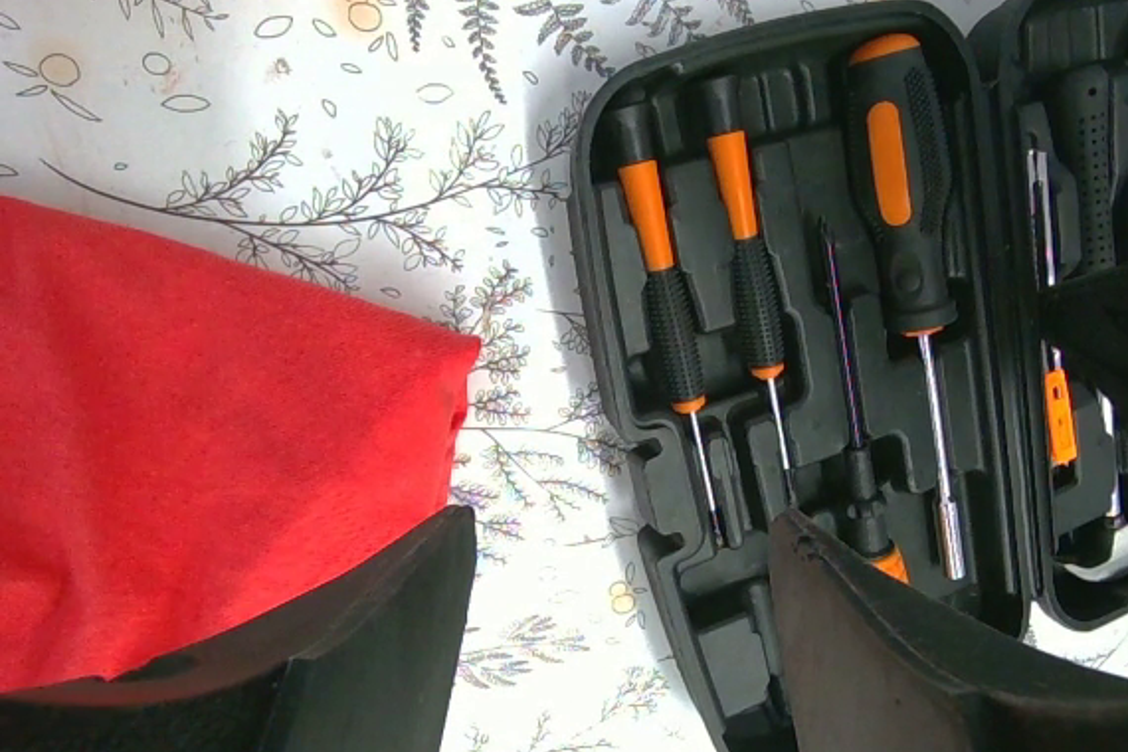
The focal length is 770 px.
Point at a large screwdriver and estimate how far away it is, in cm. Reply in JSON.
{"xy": [899, 151], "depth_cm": 24.3}
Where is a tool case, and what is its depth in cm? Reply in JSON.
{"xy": [1010, 97], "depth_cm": 26.2}
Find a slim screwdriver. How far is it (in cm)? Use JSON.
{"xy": [758, 313], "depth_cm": 24.6}
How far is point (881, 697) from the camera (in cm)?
8.5
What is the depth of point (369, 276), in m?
0.230
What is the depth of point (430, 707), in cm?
11.8
